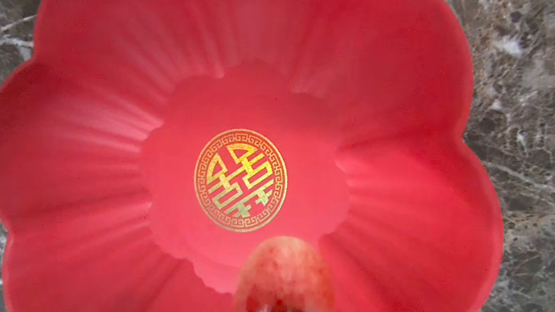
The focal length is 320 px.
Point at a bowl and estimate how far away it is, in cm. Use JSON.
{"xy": [125, 38], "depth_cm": 18.4}
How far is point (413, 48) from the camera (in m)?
0.147
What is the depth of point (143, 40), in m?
0.188
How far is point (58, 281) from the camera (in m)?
0.181
